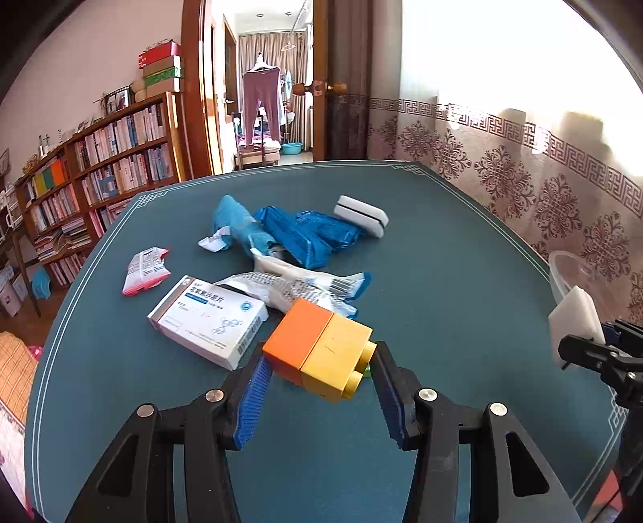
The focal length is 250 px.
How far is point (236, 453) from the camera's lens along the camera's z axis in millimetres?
132

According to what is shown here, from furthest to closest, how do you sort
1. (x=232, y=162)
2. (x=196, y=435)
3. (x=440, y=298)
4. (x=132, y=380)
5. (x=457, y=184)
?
(x=232, y=162) → (x=457, y=184) → (x=440, y=298) → (x=132, y=380) → (x=196, y=435)

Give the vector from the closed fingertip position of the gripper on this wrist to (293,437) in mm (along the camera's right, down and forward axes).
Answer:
(-20, 70, 14)

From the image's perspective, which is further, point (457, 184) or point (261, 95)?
point (261, 95)

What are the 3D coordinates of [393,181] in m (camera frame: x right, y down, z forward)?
(0.150, -0.216, 0.480)

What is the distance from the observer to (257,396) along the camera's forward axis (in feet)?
0.296

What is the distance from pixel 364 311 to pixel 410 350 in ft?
0.184

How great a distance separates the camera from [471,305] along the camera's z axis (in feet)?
0.759

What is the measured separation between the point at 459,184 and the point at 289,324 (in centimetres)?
59.9

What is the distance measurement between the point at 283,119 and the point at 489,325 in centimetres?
290.2

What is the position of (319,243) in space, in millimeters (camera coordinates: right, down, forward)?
(-3, -40, 255)

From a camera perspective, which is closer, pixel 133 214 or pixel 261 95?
pixel 133 214

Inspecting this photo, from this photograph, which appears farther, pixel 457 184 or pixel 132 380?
pixel 457 184

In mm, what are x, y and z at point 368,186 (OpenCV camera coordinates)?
(88, -187, 449)

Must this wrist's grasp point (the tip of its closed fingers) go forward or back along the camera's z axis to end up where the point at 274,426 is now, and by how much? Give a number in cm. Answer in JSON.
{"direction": "forward", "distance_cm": 1.9}

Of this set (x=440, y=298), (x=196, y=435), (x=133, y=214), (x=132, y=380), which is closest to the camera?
(x=196, y=435)

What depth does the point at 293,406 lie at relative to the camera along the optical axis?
0.161 m

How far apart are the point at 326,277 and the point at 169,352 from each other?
15.6 cm

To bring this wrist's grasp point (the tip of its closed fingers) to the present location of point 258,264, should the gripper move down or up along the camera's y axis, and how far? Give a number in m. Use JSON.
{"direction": "up", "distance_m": 0.052}

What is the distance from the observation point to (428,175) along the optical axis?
1.750ft

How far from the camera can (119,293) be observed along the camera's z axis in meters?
0.234

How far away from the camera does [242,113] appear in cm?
218.5

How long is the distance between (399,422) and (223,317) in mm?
166

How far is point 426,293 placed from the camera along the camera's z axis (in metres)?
0.245

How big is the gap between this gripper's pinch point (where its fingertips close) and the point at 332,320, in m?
0.029

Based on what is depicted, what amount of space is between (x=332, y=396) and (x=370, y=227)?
0.227m

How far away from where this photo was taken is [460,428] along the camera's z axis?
6.0 cm
